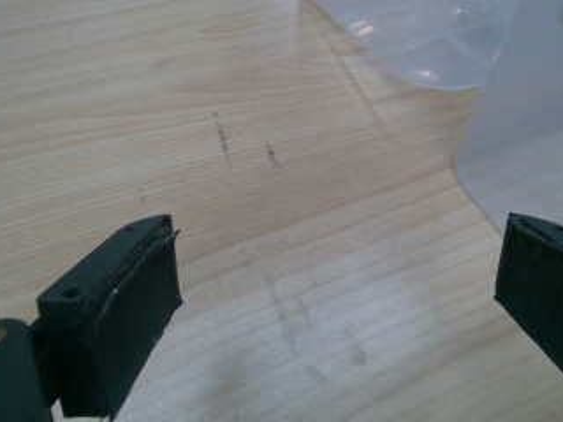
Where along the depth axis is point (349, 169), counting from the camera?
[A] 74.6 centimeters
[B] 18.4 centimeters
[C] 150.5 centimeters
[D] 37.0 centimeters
B
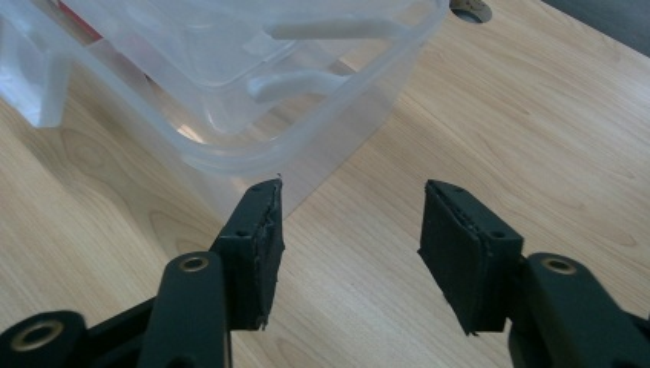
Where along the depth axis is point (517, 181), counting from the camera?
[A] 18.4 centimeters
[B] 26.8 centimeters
B
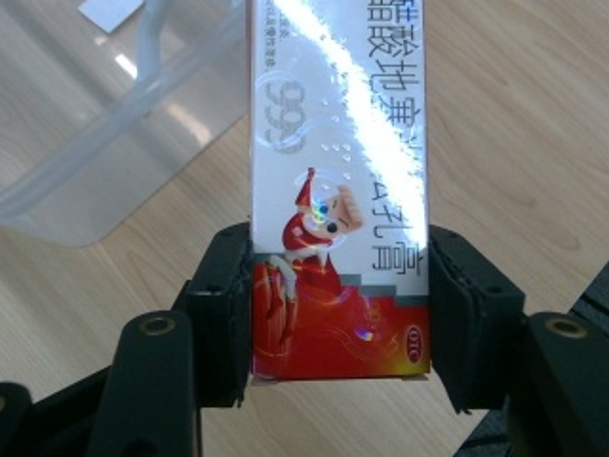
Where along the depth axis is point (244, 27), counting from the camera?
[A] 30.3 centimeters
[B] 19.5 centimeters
A
